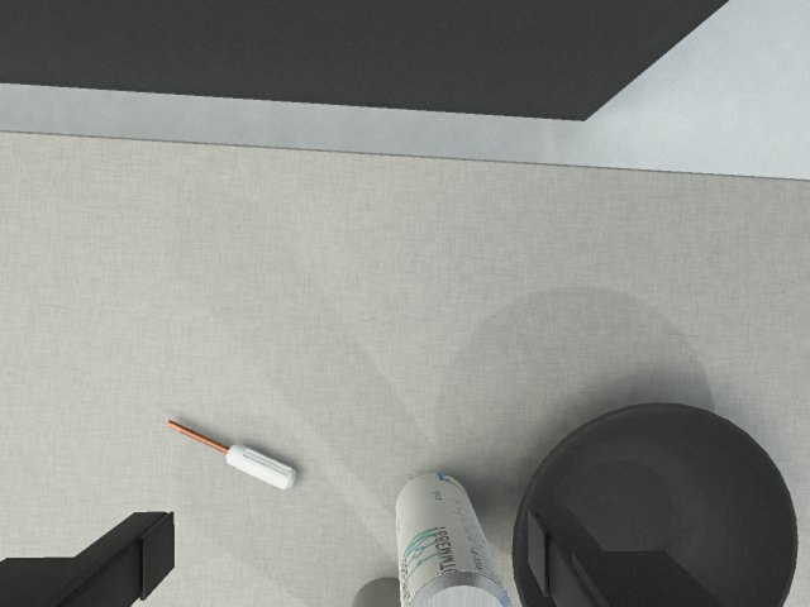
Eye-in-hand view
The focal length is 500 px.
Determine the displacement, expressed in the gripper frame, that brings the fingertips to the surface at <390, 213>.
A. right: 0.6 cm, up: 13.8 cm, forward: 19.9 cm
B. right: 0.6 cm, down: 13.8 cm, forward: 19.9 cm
A.
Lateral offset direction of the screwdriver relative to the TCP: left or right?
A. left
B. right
A.
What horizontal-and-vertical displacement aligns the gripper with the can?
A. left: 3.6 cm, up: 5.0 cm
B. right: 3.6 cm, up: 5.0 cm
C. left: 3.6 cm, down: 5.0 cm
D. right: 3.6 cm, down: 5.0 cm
D.
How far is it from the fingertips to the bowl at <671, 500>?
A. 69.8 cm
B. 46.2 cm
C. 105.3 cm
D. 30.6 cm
D.
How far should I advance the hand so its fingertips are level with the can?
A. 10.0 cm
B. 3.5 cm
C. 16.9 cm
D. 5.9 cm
A.
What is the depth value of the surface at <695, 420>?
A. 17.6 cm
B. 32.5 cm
B.
